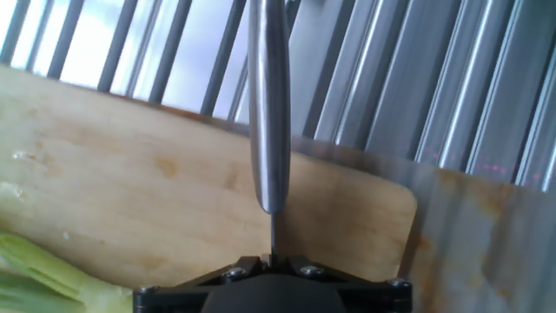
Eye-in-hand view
Prompt: Estimate the camera's range to the spot at [10, 249]. Give it in m.
Response: It's 0.275 m away.

Prompt: distance from the spot at [10, 249] to the spot at [391, 106], in m?
Response: Estimated: 0.293 m.

Prompt: What is the depth value of the spot at [391, 106], in m?
Response: Roughly 0.300 m.

Prompt: What's the camera depth reading for the spot at [152, 281], in m?
Response: About 0.279 m.

Prompt: is the spot at [424, 177] further away than 0.1 m from cam
True or false?
Response: true

